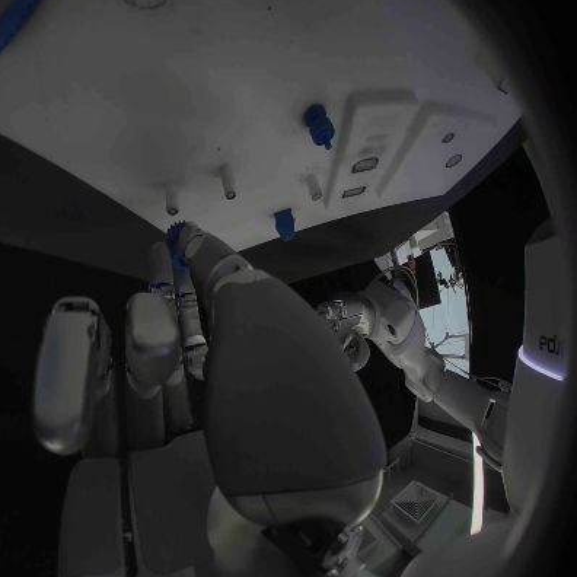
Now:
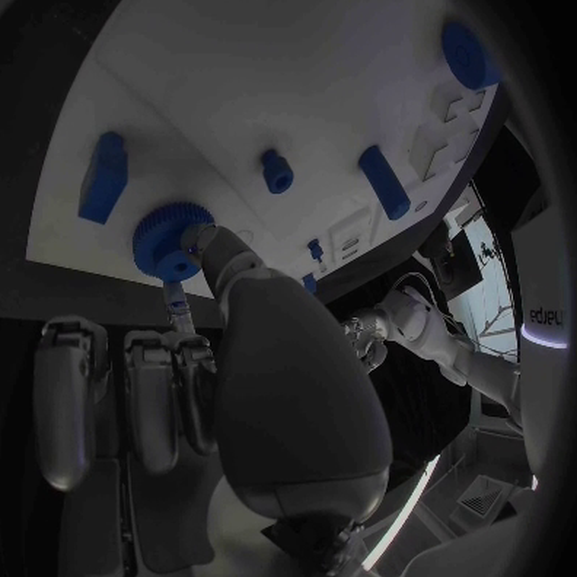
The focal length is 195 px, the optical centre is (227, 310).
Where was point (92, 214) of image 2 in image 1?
moved
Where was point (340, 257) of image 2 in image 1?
[340, 189]
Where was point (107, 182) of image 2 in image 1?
moved
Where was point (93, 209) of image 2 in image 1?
moved
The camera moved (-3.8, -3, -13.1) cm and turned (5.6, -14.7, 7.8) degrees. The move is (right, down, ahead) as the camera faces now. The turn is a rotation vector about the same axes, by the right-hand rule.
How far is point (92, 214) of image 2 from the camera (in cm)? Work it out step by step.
Match in image 1: it moved, so can't triangulate
Depth by eye ≈ 6.2 cm
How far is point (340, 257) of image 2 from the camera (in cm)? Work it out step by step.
Match in image 1: (340, 189)
Lens distortion: too large to triangulate
Depth by eye ≈ 26.3 cm
